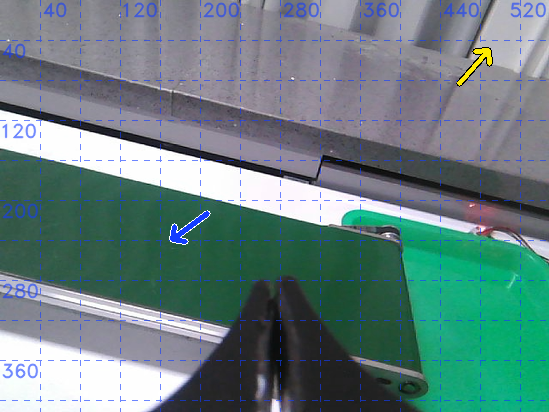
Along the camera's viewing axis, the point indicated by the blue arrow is 14.7 inches out.
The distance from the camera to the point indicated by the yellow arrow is 41.1 inches.
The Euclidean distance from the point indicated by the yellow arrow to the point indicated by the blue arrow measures 39.1 inches.
